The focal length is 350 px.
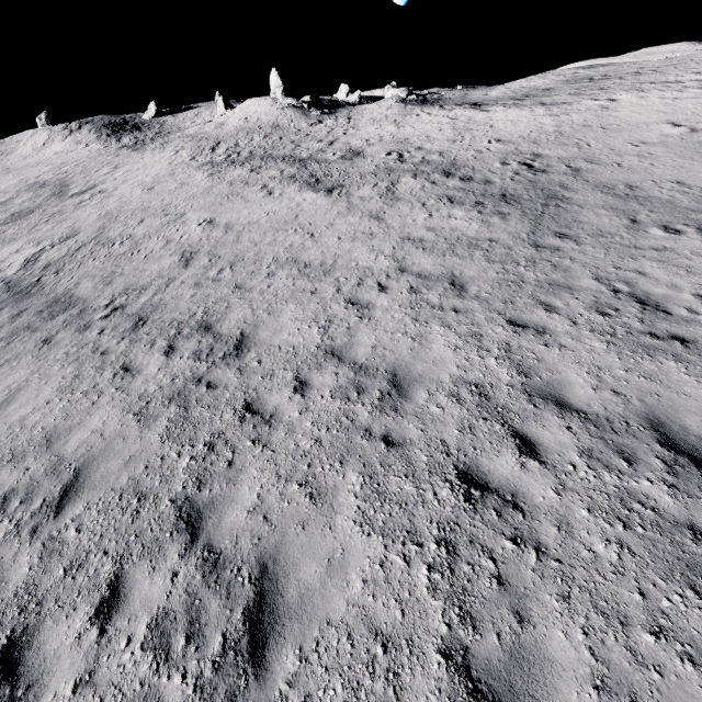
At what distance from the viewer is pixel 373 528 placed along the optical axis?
177 inches

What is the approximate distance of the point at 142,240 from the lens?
16922 mm

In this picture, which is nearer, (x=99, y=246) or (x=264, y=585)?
(x=264, y=585)

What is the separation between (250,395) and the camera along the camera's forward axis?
7.04 meters

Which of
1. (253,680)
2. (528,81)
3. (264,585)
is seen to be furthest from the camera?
(528,81)

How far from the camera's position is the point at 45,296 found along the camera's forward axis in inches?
536

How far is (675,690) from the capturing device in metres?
2.99

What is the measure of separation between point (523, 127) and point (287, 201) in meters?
15.4

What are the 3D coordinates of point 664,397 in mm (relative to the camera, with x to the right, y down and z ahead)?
(4938, 735, 5535)

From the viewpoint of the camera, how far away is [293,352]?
8.05 m

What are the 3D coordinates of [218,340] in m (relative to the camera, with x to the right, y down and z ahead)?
(-3.38, -0.27, 8.98)

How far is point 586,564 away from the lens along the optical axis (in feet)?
12.6

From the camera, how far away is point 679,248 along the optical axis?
909cm

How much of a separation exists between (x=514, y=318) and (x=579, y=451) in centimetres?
356

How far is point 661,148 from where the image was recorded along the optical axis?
49.8 ft

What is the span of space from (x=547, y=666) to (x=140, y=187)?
33.1m

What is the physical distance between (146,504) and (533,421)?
240 inches

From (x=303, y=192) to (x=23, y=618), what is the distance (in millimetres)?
18208

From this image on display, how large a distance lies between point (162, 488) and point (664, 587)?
6.44 meters

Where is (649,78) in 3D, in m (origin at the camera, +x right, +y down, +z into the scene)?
(21.42, -19.54, 25.16)

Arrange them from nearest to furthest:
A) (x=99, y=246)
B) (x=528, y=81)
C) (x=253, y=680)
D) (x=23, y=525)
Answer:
1. (x=253, y=680)
2. (x=23, y=525)
3. (x=99, y=246)
4. (x=528, y=81)

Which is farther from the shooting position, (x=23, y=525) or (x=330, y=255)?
(x=330, y=255)

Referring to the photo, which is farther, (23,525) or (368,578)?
(23,525)
